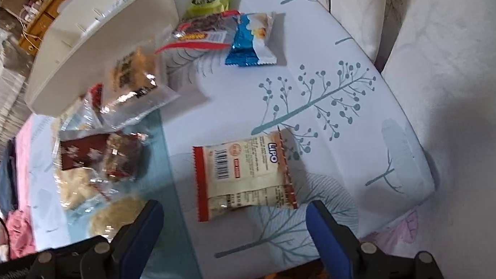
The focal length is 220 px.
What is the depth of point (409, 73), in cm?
12.6
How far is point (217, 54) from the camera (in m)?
0.239
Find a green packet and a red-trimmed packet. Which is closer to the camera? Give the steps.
Green packet: at (204, 3), depth ≈ 25.0 cm
Red-trimmed packet: at (247, 172), depth ≈ 18.0 cm
Compare the depths: 18.0 < 25.0
Answer: red-trimmed packet
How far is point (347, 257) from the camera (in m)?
0.068
